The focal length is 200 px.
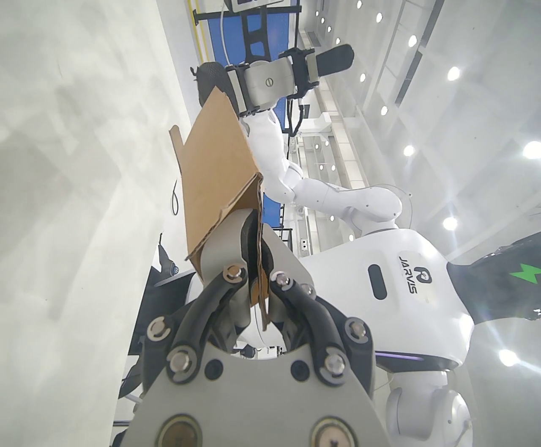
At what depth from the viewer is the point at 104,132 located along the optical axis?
0.27m

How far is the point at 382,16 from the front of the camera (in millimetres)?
3909

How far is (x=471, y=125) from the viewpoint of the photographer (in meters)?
2.93

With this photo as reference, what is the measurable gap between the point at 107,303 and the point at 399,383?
1.778ft

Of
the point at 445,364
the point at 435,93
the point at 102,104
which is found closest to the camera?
the point at 102,104

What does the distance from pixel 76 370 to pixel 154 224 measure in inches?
10.26

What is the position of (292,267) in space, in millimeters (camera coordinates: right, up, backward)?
(16, -19, -97)

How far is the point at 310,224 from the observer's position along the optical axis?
555.8cm

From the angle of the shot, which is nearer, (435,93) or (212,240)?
(212,240)

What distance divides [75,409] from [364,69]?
667.4cm

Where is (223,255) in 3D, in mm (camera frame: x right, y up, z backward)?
(-17, -14, -99)

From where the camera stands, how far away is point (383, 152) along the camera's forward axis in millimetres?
4703

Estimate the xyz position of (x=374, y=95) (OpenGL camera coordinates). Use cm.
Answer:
(275.1, 314.2, -462.5)

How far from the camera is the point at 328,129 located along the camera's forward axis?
19.280ft

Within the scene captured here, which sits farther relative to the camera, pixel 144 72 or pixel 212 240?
pixel 144 72

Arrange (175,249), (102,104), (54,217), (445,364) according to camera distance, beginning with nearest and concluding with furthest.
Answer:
(54,217)
(102,104)
(445,364)
(175,249)

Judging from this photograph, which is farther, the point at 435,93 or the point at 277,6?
the point at 435,93

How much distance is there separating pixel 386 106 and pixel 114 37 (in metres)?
5.67

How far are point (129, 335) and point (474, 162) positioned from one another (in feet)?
15.49

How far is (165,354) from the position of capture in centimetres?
6.3

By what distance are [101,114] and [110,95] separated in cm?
3.9

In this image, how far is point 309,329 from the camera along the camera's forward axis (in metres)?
0.07

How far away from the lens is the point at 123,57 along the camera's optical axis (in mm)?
296
